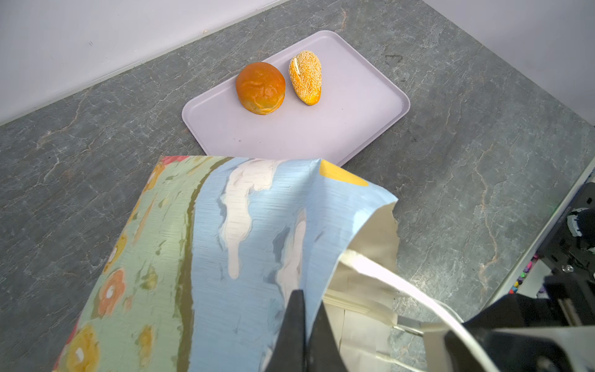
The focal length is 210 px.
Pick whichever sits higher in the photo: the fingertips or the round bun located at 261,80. The round bun located at 261,80
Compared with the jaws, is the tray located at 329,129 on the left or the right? Right
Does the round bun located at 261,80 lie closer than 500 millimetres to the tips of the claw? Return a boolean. True
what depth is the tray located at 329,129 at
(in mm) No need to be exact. About 398 millimetres
